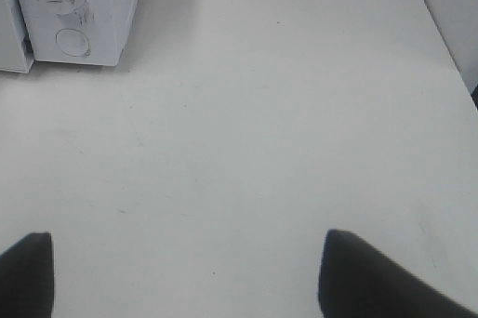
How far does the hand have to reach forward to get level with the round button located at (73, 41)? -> That'd be 40.4 cm.
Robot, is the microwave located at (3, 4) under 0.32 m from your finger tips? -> nope
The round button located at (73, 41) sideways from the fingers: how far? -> About 11.3 cm left.
